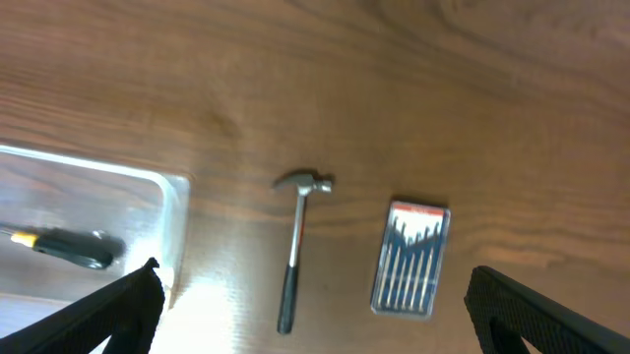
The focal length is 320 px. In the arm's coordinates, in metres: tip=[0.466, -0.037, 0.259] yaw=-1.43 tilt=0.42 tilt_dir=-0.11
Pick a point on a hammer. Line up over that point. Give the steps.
Hammer: pixel (293, 251)
Spot straight below the gripper: (287, 200)
Gap right in the picture ≈ 0.007 m
Gap up in the picture ≈ -0.059 m
Picture right, in the arm's axes = (cos(yaw), sin(yaw)) = (cos(-1.43), sin(-1.43)) = (0.140, -0.990)
Picture up, in the arm's axes = (-sin(yaw), cos(yaw)) = (0.990, 0.140)
Move = gap right * picture right + gap up * picture up = 0.007 * (0.140, -0.990) + (-0.059) * (0.990, 0.140) = (-0.057, -0.015) m
Target = tip + move = (0.466, -0.037) + (-0.057, -0.015) = (0.409, -0.052) m
Length of the move = sqrt((-0.057)^2 + (-0.015)^2) = 0.059 m
Lined up before the move (within 0.02 m)? 0.059 >= 0.02, so no
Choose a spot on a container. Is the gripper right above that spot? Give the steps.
Container: pixel (172, 211)
Spot straight below the gripper: (287, 200)
Gap right in the picture ≈ -0.126 m
Gap up in the picture ≈ -0.013 m
Picture right, in the arm's axes = (cos(yaw), sin(yaw)) = (cos(-1.43), sin(-1.43)) = (0.140, -0.990)
Picture up, in the arm's axes = (-sin(yaw), cos(yaw)) = (0.990, 0.140)
Move = gap right * picture right + gap up * picture up = -0.126 * (0.140, -0.990) + (-0.013) * (0.990, 0.140) = (-0.031, 0.123) m
Target = tip + move = (0.466, -0.037) + (-0.031, 0.123) = (0.435, 0.086) m
Length of the move = sqrt((-0.031)^2 + 0.123^2) = 0.127 m
Lined up (within 0.02 m)? 0.127 >= 0.02, so no
